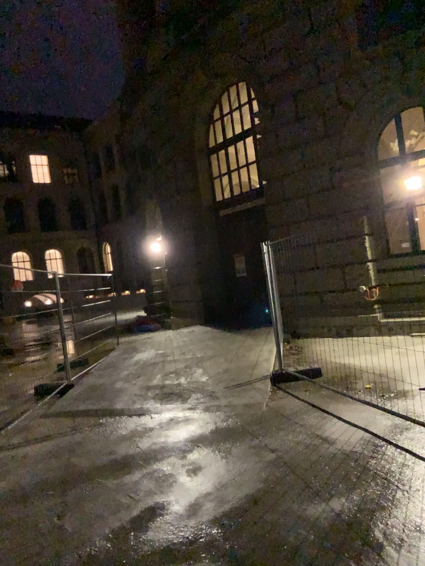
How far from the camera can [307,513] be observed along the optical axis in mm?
2832

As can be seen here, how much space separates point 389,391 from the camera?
14.0 ft

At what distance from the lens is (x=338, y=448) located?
375 cm

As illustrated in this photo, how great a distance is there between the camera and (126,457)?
410 cm

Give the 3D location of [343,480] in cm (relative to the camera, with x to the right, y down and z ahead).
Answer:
(89, 138, 321)

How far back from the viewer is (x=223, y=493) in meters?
3.19

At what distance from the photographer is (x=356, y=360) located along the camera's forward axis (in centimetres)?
465

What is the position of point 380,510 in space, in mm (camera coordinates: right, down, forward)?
(998, 1381, 2785)

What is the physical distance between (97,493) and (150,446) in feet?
2.98

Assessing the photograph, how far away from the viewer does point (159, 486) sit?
3.42 metres

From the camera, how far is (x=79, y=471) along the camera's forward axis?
392 centimetres

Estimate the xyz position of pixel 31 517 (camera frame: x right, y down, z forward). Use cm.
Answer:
(-121, 162, 318)

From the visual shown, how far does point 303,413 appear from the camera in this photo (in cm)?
475

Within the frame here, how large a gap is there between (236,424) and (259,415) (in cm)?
32
